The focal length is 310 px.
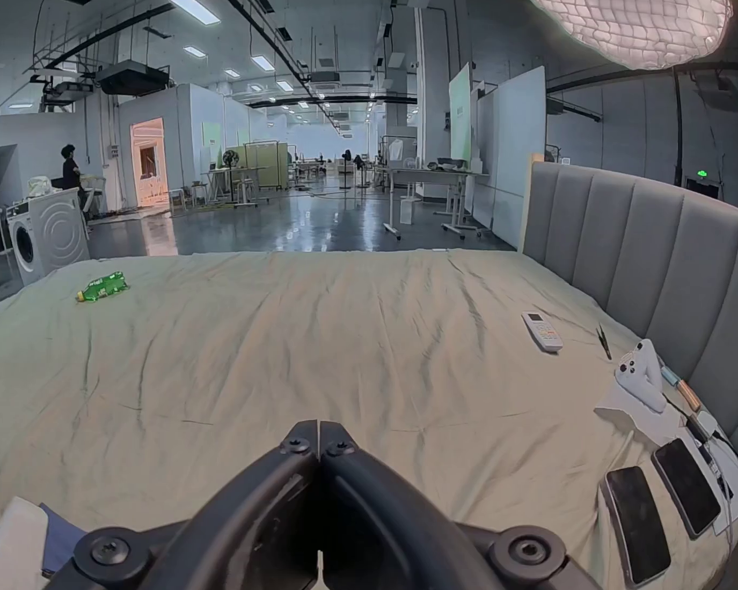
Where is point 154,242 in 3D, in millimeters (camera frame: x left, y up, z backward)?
(2758, 705, -3258)

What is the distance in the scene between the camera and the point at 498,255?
1.052 m

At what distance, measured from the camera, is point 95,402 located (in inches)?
12.45

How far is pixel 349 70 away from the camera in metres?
6.183

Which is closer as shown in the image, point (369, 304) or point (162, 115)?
point (369, 304)

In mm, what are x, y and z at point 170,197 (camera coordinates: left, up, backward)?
(4410, 2253, -5670)

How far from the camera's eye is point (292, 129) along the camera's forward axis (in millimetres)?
6239

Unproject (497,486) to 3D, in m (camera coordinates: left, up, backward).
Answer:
(-0.153, -0.212, -0.285)

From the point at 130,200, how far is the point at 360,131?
5810mm

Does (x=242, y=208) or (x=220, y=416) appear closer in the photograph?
(x=220, y=416)

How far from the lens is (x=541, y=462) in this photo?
1.011ft

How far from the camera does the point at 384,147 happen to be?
21.113 feet

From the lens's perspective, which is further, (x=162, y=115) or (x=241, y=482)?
(x=162, y=115)

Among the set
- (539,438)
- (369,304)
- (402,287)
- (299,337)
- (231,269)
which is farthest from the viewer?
(231,269)

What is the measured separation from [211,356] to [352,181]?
6.561 metres

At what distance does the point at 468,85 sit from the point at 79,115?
8.086 meters

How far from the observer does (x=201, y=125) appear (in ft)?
18.234

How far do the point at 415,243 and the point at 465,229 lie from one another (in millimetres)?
1000

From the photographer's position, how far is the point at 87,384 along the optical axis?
1.123 ft

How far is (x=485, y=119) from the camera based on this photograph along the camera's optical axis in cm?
332.2

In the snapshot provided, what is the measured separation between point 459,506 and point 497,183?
3591 mm

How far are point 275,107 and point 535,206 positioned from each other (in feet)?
23.056

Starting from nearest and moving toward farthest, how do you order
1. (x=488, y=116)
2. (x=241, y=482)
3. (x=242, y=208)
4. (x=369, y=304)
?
(x=241, y=482) → (x=369, y=304) → (x=488, y=116) → (x=242, y=208)
